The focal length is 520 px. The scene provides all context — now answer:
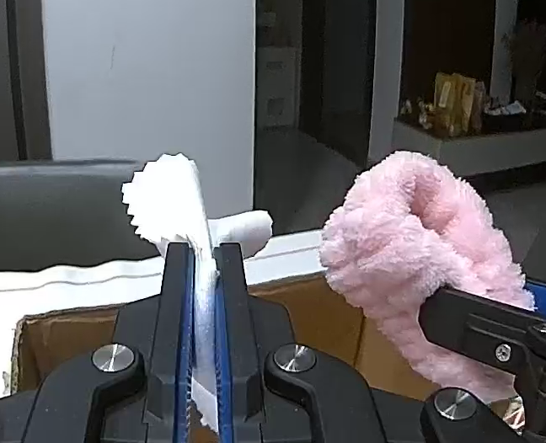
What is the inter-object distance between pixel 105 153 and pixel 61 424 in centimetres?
137.7

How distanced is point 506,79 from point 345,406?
3.060 meters

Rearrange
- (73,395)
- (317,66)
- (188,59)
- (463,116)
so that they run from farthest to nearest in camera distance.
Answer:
(317,66), (463,116), (188,59), (73,395)

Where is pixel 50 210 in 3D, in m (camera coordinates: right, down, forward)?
(-0.275, -0.007, 0.605)

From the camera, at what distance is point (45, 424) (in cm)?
6.7

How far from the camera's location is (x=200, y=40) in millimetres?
1325

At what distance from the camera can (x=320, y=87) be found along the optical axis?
133.64 inches

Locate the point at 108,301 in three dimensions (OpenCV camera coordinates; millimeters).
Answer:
(-175, 91, 538)

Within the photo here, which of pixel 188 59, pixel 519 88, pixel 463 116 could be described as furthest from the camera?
pixel 519 88

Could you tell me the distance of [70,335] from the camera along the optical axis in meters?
0.279

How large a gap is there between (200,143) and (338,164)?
1.740 meters

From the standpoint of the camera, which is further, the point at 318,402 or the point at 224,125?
the point at 224,125

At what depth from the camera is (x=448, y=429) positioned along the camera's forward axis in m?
0.071

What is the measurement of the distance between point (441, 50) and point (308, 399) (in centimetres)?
273.4

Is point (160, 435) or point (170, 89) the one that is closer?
point (160, 435)

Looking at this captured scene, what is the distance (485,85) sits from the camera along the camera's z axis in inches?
107.39

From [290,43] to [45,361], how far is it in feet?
11.687

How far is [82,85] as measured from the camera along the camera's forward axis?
4.119 feet

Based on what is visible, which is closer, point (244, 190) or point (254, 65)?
point (254, 65)

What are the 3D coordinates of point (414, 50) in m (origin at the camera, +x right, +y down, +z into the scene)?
(0.736, -0.833, 2.449)

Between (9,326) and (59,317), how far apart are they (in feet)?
0.840

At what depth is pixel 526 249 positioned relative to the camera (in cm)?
207.1

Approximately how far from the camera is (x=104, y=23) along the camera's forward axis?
120.7 cm
